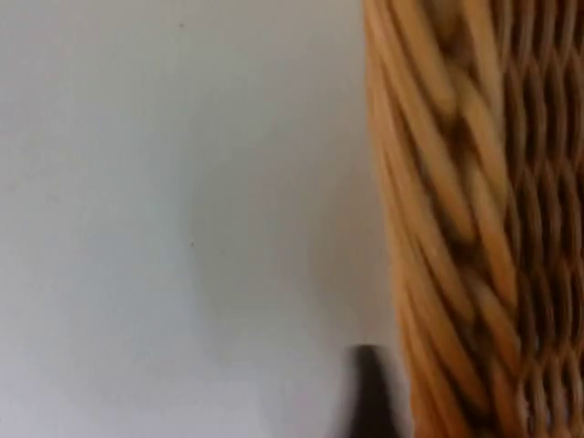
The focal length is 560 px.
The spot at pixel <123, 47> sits 11.9 cm from the camera.
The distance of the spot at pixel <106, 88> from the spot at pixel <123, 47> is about 0.9 cm.
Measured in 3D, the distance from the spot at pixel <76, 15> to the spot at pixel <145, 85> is 1.9 cm.
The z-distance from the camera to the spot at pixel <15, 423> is 12.8 cm.
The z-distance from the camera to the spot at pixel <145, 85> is 12.2 cm.
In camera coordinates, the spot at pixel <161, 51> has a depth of 12.1 cm.
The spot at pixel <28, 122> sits 11.8 cm from the camera.
